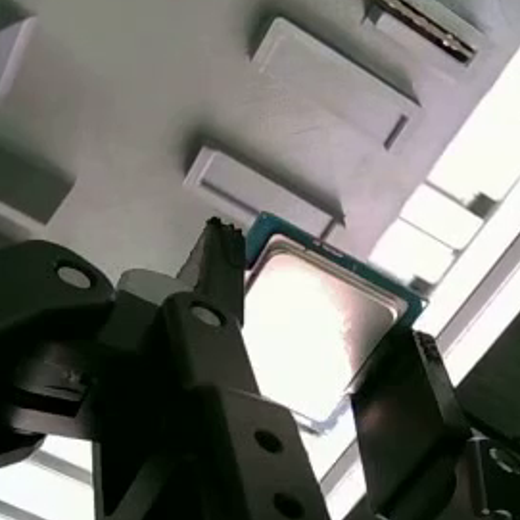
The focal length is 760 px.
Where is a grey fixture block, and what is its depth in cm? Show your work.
Pixel: (290, 54)
Endpoints: (263, 39), (407, 128)
Apparent span = sqrt((407 - 263)^2 + (128 - 39)^2) = 169 px
Physical span: about 5.5 cm
Depth = focal length * physical span / apparent span = 760 * 5.5 / 169 = 24.7 cm
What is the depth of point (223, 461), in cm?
8.5
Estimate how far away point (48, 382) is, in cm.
10.8
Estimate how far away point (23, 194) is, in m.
0.26
